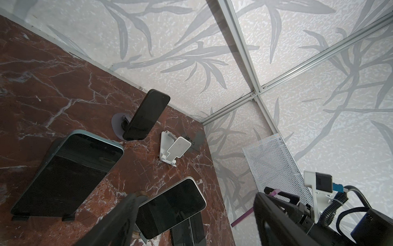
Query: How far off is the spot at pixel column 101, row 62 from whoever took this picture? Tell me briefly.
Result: Estimated at 17.6 in.
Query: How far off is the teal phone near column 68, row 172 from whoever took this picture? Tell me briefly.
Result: Estimated at 7.3 in.
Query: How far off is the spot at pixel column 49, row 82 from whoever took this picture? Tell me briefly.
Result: Estimated at 11.6 in.
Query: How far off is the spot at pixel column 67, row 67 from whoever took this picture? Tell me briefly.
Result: Estimated at 13.4 in.
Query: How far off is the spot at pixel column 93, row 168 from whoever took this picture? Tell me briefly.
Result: Estimated at 7.9 in.
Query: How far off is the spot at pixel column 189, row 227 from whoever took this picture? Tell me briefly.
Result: Estimated at 17.2 in.
